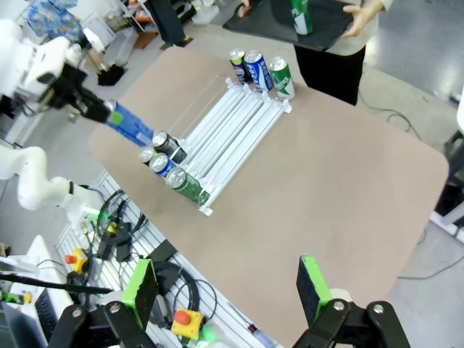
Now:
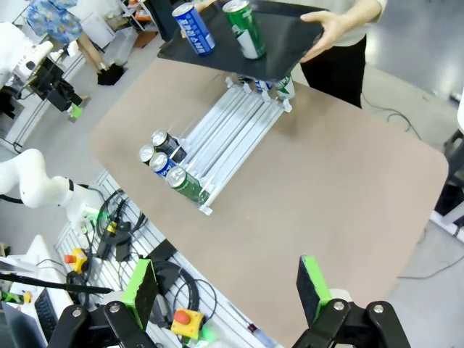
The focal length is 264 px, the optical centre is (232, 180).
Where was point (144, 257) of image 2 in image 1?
[144, 257]
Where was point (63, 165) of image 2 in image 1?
[63, 166]
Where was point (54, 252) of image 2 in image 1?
[54, 253]
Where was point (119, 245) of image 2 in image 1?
[119, 245]
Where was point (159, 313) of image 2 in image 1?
[159, 313]
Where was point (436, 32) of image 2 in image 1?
[436, 32]
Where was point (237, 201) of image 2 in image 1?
[237, 201]
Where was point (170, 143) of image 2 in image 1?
[170, 143]
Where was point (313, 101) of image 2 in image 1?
[313, 102]
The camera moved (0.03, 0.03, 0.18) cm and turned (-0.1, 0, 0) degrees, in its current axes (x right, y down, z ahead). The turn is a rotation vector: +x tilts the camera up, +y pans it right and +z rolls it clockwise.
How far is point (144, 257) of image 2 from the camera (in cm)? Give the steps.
Same point in image 1: (144, 257)
Lens distortion: too large to triangulate
Depth by eye ≈ 86.8 cm
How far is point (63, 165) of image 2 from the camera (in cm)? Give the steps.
Same point in image 1: (63, 166)
Lens distortion: too large to triangulate
Depth by eye ≈ 258.6 cm
